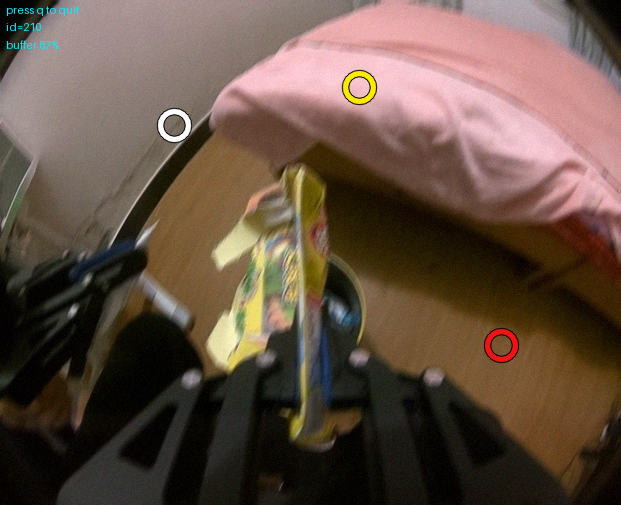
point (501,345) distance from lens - 49.2 cm
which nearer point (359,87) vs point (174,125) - point (359,87)
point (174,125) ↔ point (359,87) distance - 91.7 cm
